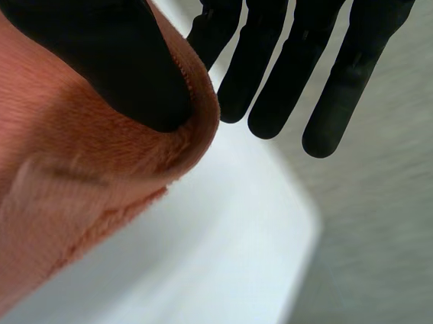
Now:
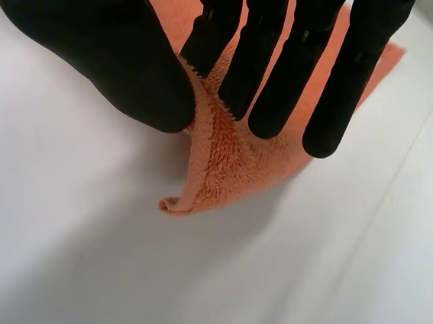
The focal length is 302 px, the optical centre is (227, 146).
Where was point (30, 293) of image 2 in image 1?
out of view
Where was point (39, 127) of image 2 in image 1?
out of view
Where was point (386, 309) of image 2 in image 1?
out of view
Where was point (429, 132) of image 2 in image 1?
[221, 265]
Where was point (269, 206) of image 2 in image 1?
out of view
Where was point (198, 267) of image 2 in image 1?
out of view
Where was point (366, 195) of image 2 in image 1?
out of view
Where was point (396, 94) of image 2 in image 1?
[199, 225]
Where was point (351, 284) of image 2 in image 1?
out of view
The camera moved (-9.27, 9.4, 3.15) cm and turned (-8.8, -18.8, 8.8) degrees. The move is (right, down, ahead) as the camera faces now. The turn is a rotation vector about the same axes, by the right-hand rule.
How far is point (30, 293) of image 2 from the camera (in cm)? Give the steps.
In image 1: out of view, so can't triangulate
Estimated depth ≈ 15.5 cm
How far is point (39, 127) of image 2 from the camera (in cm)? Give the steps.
In image 1: out of view, so can't triangulate
Estimated depth ≈ 18.0 cm
